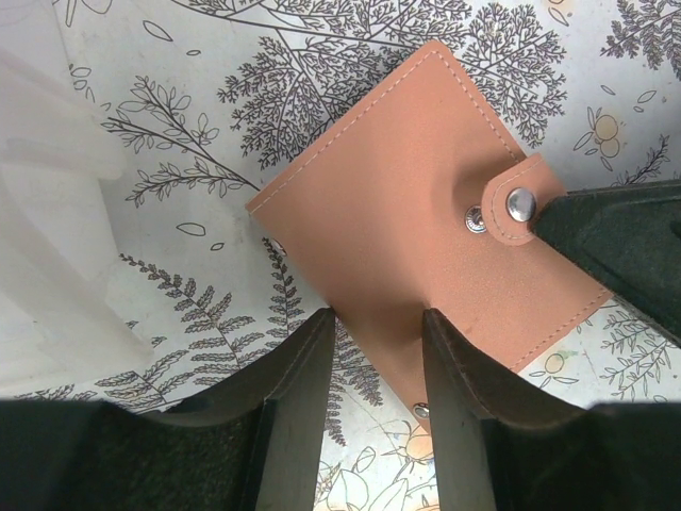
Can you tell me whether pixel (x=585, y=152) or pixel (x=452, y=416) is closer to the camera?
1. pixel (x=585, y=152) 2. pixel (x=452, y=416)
2. pixel (x=452, y=416)
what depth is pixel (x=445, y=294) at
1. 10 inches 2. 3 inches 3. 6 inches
3. 6 inches
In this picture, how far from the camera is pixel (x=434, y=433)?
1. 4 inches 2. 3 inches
1. 4 inches
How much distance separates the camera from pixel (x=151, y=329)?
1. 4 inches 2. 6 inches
2. 6 inches
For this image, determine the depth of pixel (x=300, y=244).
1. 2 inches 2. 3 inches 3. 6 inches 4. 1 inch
3. 6 inches
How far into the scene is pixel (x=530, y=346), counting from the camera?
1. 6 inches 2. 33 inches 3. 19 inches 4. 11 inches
1. 6 inches
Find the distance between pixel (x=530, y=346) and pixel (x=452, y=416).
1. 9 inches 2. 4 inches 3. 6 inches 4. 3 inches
4. 3 inches
